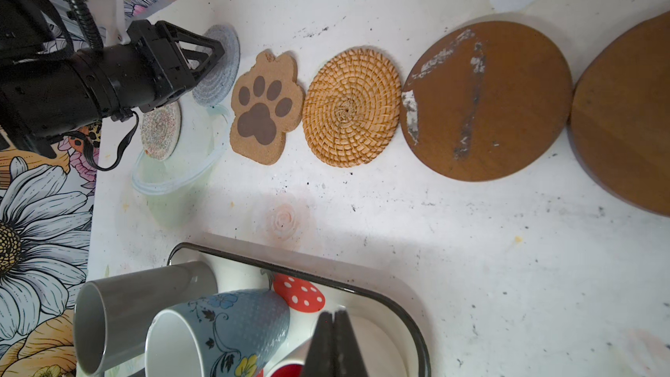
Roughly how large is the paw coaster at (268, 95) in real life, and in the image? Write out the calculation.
True span ≈ 12.1 cm
Edge pixels: (259, 162), (273, 55)
Span in the image = sqrt((273 - 259)^2 + (162 - 55)^2) = 108 px
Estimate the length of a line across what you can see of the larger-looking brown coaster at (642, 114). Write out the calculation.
True span ≈ 9.8 cm
Edge pixels: (642, 22), (642, 207)
Span in the image = 207 - 22 = 185 px
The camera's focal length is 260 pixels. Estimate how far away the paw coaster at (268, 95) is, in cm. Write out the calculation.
Depth = focal length * true span / span in the image = 260 * 12.1 / 108 = 29.1 cm
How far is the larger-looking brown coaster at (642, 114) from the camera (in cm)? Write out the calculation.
Depth = focal length * true span / span in the image = 260 * 9.8 / 185 = 13.8 cm
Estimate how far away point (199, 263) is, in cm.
34.6
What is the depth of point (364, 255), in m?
0.238
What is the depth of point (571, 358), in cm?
16.2
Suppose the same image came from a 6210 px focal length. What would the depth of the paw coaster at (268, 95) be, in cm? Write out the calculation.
Depth = focal length * true span / span in the image = 6210 * 12.1 / 108 = 695.8 cm
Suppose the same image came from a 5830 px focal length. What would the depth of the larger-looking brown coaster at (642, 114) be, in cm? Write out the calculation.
Depth = focal length * true span / span in the image = 5830 * 9.8 / 185 = 308.8 cm
